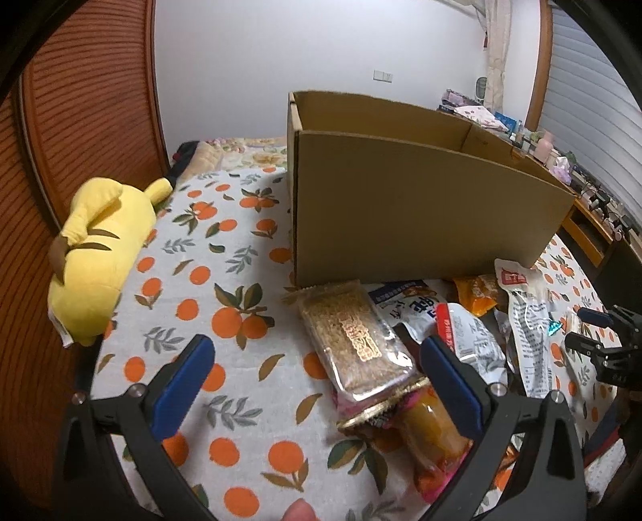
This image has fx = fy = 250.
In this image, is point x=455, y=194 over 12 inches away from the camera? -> no
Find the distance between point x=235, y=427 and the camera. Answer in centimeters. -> That's 12.1 centimeters.
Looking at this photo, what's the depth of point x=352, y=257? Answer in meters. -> About 0.180 meters from the camera.
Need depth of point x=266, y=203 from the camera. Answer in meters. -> The camera is 0.288 meters from point x=266, y=203.
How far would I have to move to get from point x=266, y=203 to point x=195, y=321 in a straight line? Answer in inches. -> approx 6.7 inches
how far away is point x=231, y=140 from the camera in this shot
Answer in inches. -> I'd estimate 44.6 inches.
